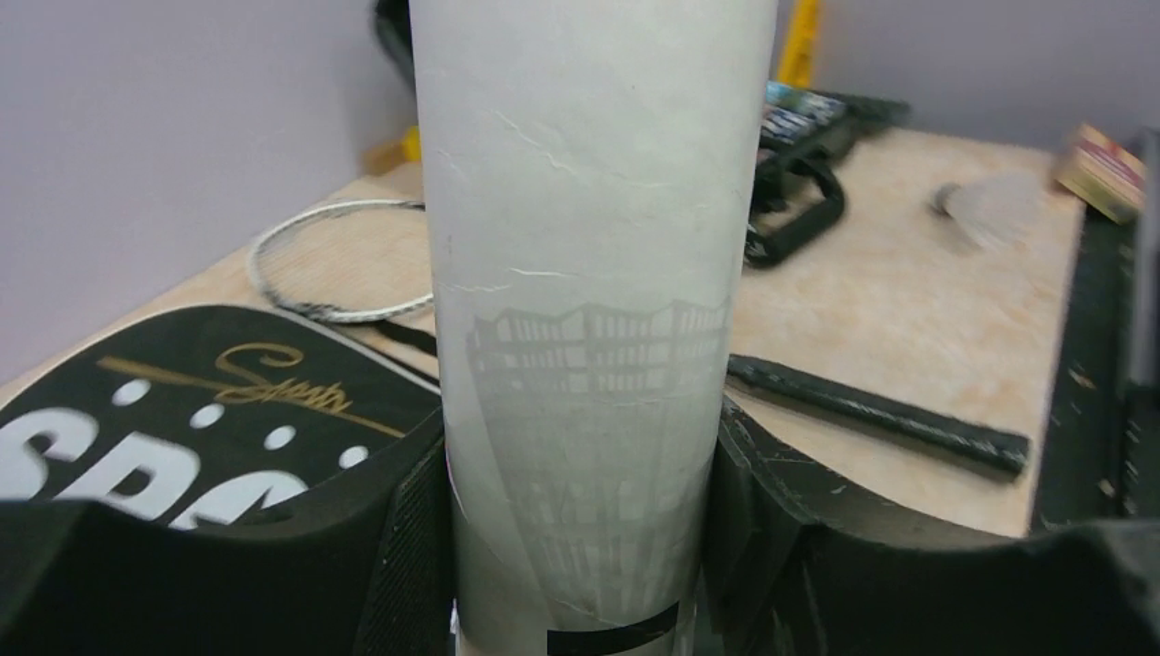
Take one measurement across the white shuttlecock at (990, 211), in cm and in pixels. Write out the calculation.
Physical size ≈ 6.3 cm
Edges: (984, 179), (997, 248)
Apparent size = √((997 - 984)² + (248 - 179)²) = 70 px
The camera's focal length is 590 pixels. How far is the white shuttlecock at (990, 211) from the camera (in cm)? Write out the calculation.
Distance = focal length × physical size / apparent size = 590 × 6.3 / 70 = 53.1 cm
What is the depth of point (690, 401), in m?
0.094
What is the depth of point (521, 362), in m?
0.086
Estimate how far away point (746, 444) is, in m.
0.101
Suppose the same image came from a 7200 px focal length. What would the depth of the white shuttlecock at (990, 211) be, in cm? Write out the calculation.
Distance = focal length × physical size / apparent size = 7200 × 6.3 / 70 = 648.0 cm
